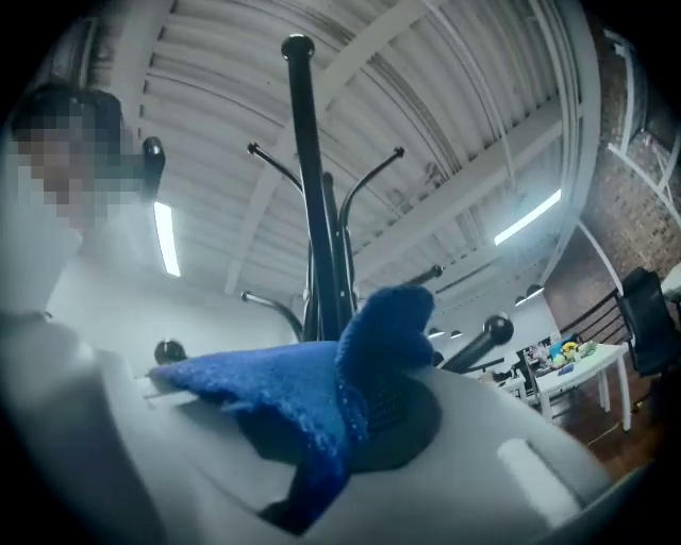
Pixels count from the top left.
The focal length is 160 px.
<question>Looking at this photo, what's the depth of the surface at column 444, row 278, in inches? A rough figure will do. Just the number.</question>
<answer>126</answer>
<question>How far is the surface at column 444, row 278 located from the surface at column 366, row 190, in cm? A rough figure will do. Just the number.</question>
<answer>270</answer>
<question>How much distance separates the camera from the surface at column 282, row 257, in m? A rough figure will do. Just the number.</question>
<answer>2.47</answer>
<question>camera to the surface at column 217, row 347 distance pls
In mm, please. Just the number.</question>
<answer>2159</answer>
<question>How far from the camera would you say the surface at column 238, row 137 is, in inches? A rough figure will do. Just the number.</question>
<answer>41</answer>
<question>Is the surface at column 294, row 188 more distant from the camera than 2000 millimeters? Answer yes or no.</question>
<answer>No.</answer>
